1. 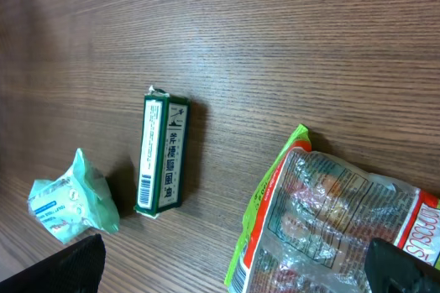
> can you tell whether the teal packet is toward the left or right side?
left
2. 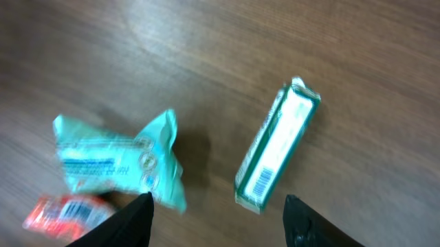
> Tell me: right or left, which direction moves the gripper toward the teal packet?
left
